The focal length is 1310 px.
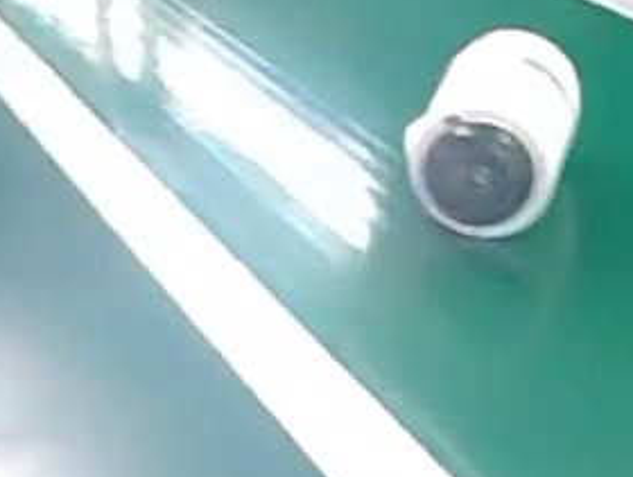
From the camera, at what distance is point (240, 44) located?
198.9cm

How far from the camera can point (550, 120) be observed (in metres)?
0.701

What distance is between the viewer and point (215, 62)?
2.062 meters

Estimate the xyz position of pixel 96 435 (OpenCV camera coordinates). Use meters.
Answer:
(-0.128, 0.115, 0.770)

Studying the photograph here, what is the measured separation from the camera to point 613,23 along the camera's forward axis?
99.7 cm

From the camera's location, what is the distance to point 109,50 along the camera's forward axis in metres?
2.184

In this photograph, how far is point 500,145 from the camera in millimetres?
667

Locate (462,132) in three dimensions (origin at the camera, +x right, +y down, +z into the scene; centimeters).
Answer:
(7.5, -5.4, 66.9)

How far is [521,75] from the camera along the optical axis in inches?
27.47

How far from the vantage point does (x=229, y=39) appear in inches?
78.50

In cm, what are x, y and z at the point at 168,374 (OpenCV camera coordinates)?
(-7.7, 7.1, 69.0)

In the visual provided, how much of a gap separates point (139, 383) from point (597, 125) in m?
0.516

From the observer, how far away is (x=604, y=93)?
3.455 feet
